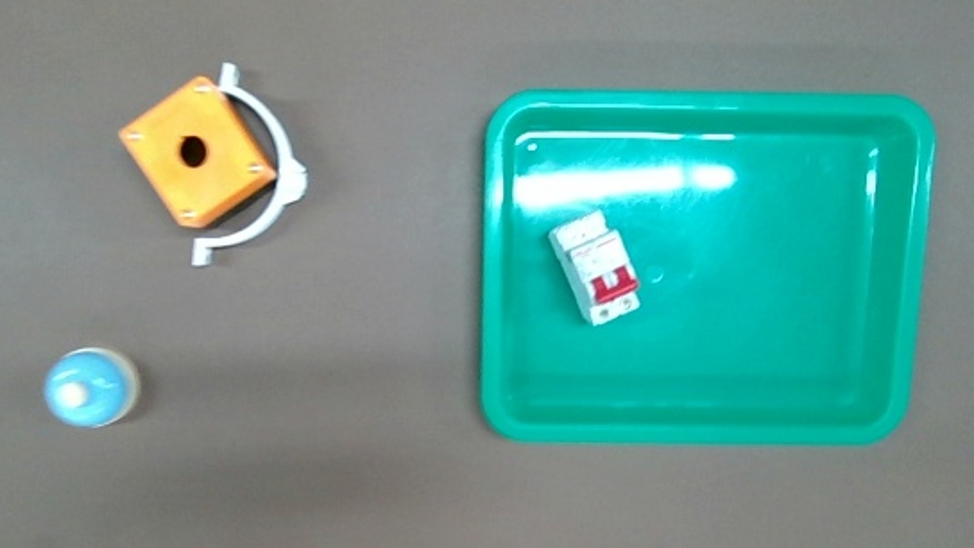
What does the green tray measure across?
about 33 cm
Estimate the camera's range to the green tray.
about 54 cm
